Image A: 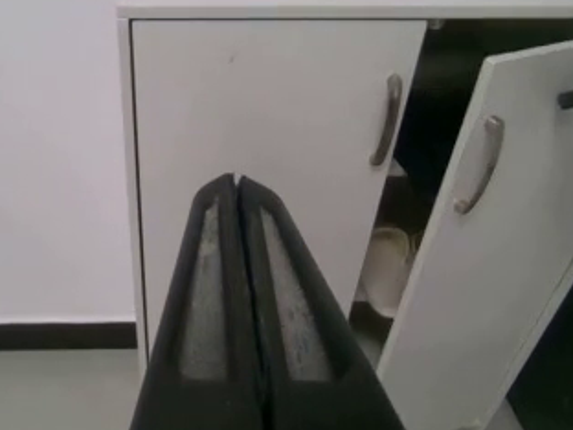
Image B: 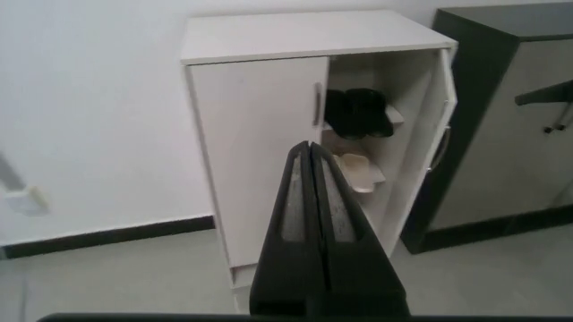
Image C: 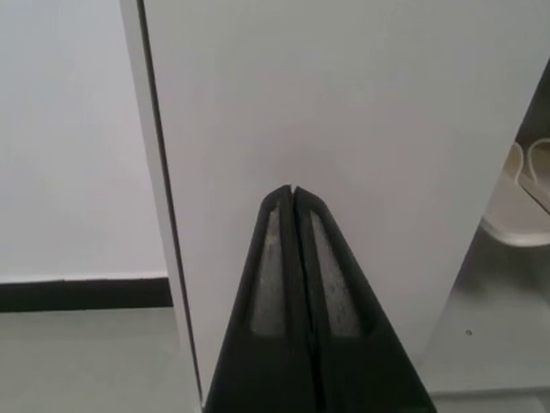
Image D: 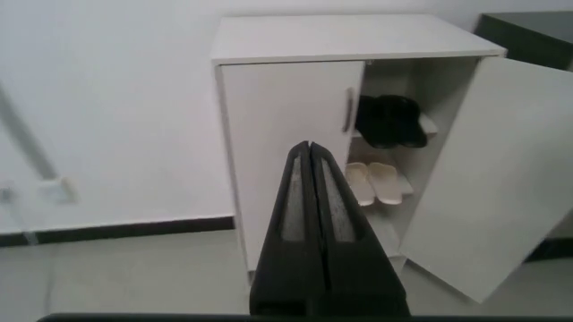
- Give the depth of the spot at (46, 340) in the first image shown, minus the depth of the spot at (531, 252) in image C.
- 365 mm
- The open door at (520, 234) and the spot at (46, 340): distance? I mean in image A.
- 749 mm
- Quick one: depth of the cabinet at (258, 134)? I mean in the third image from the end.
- 528 mm
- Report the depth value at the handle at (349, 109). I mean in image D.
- 493 mm
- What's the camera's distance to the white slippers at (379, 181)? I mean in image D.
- 761 mm
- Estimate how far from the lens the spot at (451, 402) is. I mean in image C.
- 576 mm
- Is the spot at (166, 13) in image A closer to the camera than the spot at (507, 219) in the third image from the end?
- yes
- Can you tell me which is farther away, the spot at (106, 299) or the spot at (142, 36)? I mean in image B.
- the spot at (106, 299)
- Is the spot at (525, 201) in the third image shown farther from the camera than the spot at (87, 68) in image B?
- no
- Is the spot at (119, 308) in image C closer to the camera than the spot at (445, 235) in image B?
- yes
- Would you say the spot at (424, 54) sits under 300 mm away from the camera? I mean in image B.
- no
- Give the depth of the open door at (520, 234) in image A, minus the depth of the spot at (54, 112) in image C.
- 104 mm
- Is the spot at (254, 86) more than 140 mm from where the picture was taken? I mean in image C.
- yes
